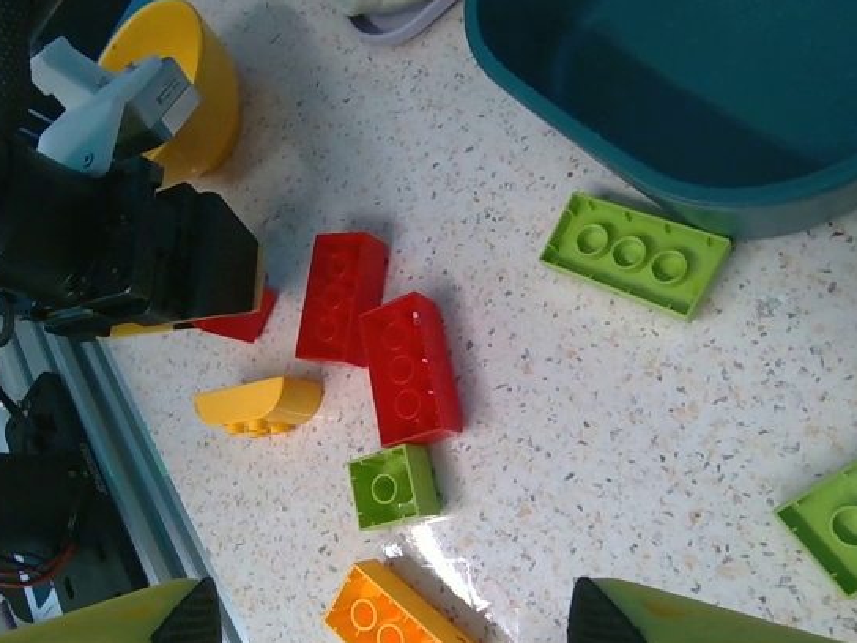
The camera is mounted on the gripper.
The dark teal tub near (738, 106) or the green lego near (657, 262): which is closer to the fingertips of the gripper?
The green lego
Toward which side of the frame must the dark teal tub near (738, 106) be moved to get to the green brick near (391, 479)? Say left or right.
Left
The green brick near (391, 479) doesn't move. Which direction in the frame, up or down, does the green lego near (657, 262) have to travel to reach it?
Down
